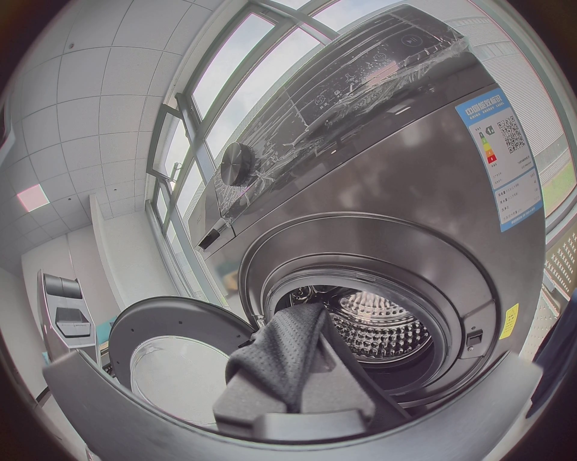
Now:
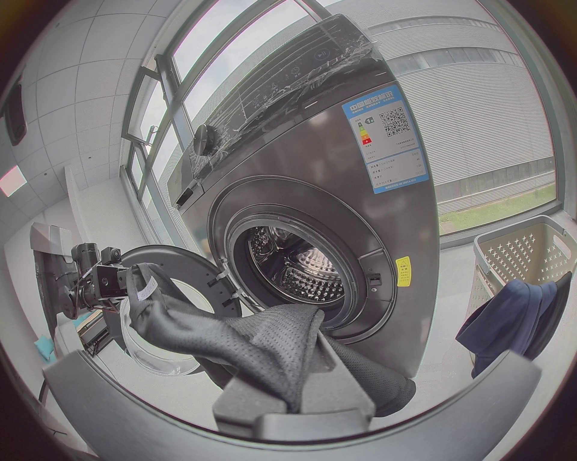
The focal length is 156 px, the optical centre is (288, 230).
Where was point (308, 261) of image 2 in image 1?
[357, 307]
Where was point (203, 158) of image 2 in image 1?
[235, 189]
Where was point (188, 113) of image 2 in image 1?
[211, 150]
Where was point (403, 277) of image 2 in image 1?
[507, 328]
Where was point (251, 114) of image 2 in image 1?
[316, 118]
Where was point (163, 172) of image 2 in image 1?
[188, 208]
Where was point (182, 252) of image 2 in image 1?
[205, 307]
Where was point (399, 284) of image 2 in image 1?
[501, 337]
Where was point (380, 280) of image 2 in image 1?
[480, 337]
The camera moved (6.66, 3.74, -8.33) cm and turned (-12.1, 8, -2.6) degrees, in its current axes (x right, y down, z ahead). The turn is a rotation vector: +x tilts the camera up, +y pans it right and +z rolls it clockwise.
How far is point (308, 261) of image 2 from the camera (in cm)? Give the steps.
In image 1: (357, 307)
Lens distortion: too large to triangulate
Depth by eye ≈ 64.2 cm
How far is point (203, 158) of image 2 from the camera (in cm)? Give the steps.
In image 1: (235, 189)
Lens distortion: too large to triangulate
Depth by eye ≈ 27.0 cm
